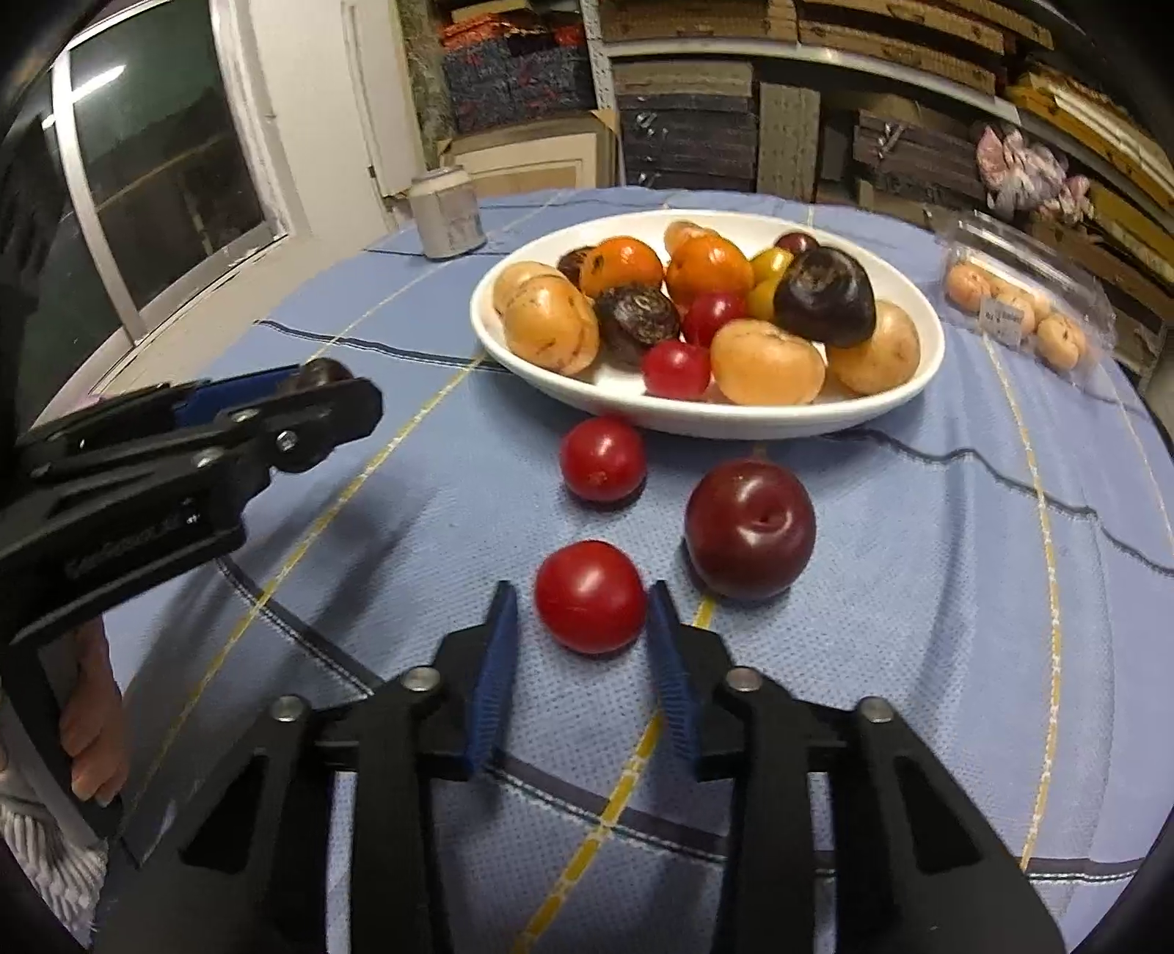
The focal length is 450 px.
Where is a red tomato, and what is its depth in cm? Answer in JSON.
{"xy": [591, 596], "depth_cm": 11.5}
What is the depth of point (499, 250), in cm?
38.7
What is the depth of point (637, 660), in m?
0.13
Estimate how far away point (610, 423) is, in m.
0.15
